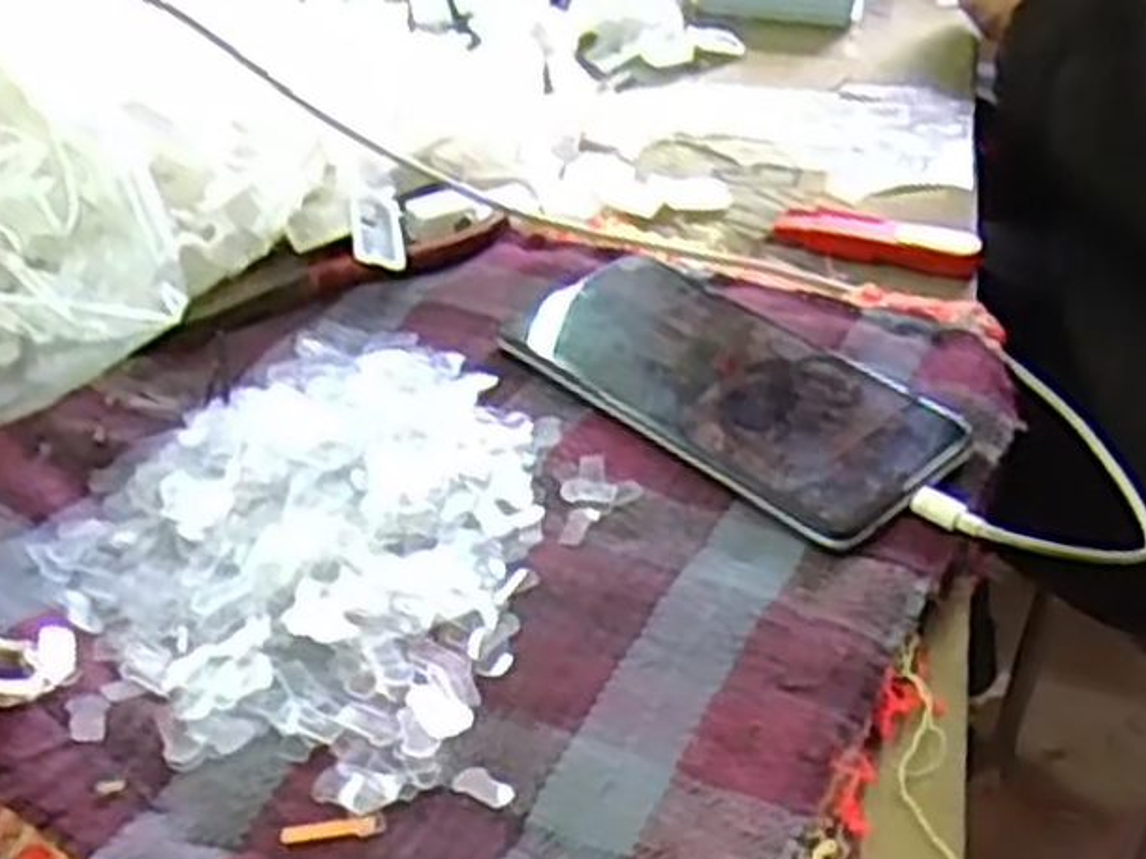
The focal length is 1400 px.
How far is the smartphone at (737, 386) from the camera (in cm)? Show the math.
Opposite edges: (545, 296), (916, 494)
Physical size parallel to the image plane ~ 14.4 cm
Size in the image = sqrt((916 - 545)**2 + (494 - 296)**2) = 421 px
Distance = focal length * physical size / size in the image = 1400 * 14.4 / 421 = 47.9 cm
